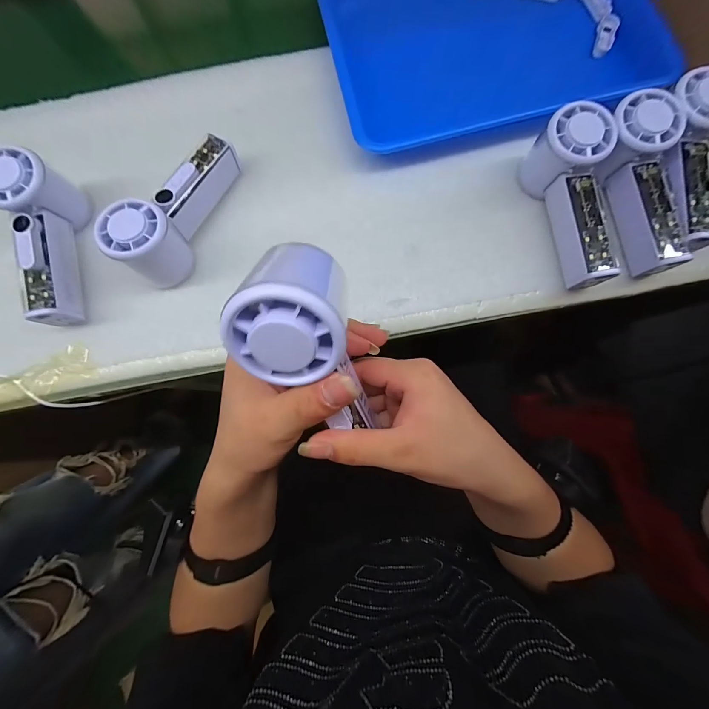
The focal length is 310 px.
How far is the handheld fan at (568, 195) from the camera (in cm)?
28.1
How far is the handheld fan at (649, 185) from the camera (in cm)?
28.0
